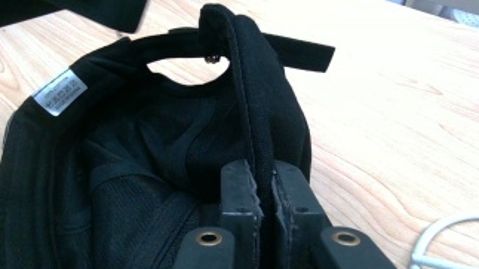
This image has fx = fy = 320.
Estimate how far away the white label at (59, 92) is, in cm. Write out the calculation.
Physical size ~ 2.8 cm
Opposite edges: (43, 107), (77, 77)
Apparent size = sqrt((77 - 43)**2 + (107 - 77)**2) = 45 px
Distance from the camera = focal length * physical size / apparent size = 320 * 2.8 / 45 = 19.9 cm
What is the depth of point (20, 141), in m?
0.183
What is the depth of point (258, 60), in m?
0.122
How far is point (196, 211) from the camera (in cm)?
16.0
